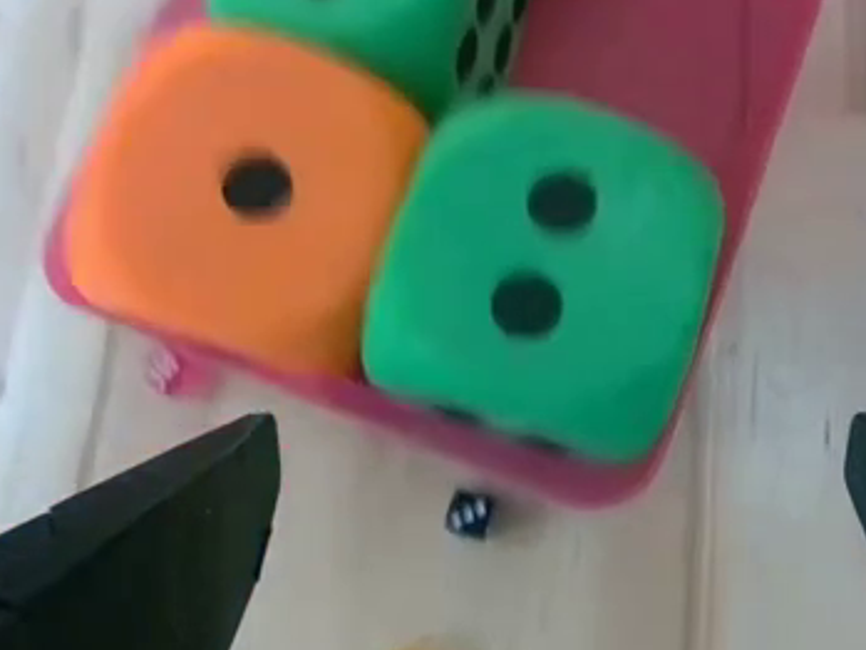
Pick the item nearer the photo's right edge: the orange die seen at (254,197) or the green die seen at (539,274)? The green die.
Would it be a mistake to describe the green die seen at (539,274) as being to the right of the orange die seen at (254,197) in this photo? No.
